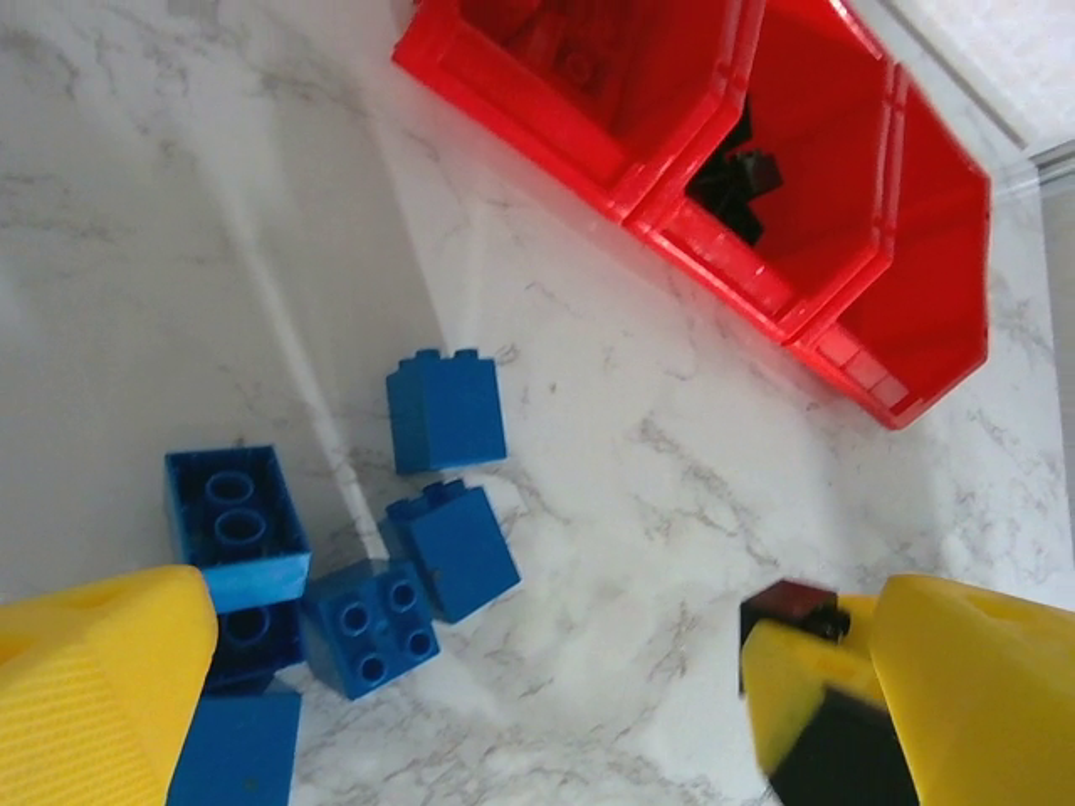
In image pixels, stepping by dx = x of the blue brick at <237, 528> minus x of the blue lego at <442, 398> moves you which way, left or right?

left

Which half of the photo, left or right, would you crop off to keep the blue brick at <237, 528>?

right

